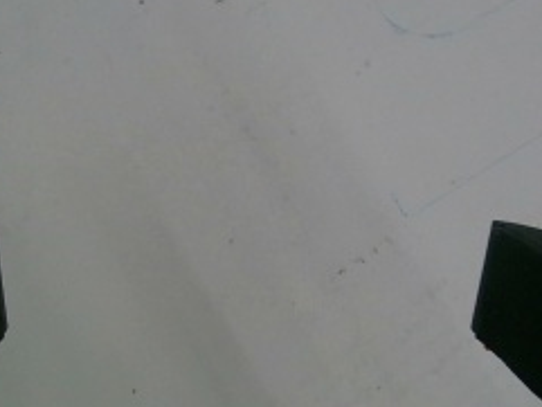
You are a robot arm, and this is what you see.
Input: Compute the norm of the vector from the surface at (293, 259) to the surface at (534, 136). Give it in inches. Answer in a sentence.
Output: A straight line from the surface at (293, 259) to the surface at (534, 136) would be 6.0 in long.
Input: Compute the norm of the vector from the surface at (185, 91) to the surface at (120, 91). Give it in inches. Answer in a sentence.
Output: A straight line from the surface at (185, 91) to the surface at (120, 91) would be 1.3 in long.
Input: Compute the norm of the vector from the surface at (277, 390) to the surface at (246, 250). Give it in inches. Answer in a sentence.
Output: A straight line from the surface at (277, 390) to the surface at (246, 250) would be 2.7 in long.
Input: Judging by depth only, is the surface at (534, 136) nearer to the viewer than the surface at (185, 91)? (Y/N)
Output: N
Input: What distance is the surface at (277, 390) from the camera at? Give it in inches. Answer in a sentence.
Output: The distance between the lens and the surface at (277, 390) is 9.3 in.
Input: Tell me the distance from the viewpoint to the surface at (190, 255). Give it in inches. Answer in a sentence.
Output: The surface at (190, 255) appears at a camera distance of 9.3 in.
